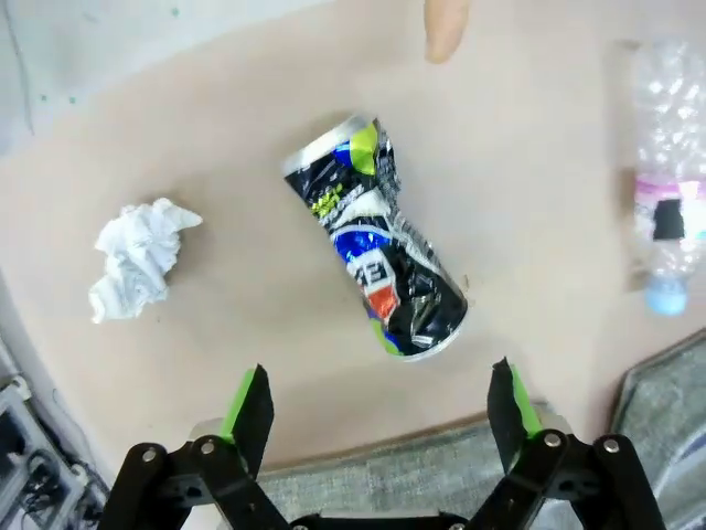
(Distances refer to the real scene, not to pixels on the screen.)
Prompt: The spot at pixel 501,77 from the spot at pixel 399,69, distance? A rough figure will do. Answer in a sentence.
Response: Between the spot at pixel 501,77 and the spot at pixel 399,69, the distance is 56 mm.

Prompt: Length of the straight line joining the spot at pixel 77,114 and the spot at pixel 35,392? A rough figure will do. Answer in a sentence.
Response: Measured in 3D, the distance from the spot at pixel 77,114 to the spot at pixel 35,392 is 1796 mm.

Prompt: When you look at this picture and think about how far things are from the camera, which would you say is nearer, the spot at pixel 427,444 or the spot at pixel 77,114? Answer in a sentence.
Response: Of the spot at pixel 427,444 and the spot at pixel 77,114, the camera is closer to the spot at pixel 77,114.

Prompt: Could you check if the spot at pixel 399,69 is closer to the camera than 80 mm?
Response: Nope.

